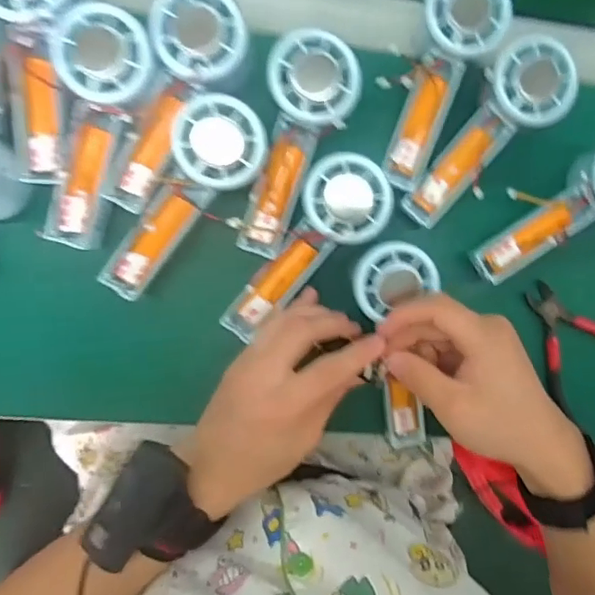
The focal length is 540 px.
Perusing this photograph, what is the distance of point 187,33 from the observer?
35.1 cm

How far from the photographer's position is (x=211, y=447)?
36.5 centimetres

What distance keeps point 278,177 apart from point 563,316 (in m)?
0.250

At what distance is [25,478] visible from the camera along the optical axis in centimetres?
125.7

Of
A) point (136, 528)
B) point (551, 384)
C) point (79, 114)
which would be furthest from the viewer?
point (551, 384)

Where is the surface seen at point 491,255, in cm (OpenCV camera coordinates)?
(14.8, -3.2, 39.3)

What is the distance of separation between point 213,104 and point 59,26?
0.333 ft

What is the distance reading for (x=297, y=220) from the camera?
390mm

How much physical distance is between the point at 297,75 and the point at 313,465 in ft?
1.101

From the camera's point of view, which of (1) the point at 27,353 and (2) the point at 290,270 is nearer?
(2) the point at 290,270

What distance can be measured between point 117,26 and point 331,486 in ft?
1.183

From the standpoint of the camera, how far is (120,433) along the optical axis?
0.590 meters

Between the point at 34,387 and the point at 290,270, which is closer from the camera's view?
the point at 290,270

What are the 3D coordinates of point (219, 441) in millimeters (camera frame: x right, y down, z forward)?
(-48, 94, 362)

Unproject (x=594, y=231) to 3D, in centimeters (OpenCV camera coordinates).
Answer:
(34.5, -7.7, 58.5)

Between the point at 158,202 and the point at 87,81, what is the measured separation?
0.081m

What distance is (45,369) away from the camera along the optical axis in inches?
17.69

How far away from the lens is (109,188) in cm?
38.8

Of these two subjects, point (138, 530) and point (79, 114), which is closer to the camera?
point (138, 530)

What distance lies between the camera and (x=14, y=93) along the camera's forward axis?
38.0 centimetres

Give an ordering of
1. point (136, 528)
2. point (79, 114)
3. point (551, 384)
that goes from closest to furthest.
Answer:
point (136, 528) < point (79, 114) < point (551, 384)

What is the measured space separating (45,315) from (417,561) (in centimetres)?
32.9

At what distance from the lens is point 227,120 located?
35.4cm
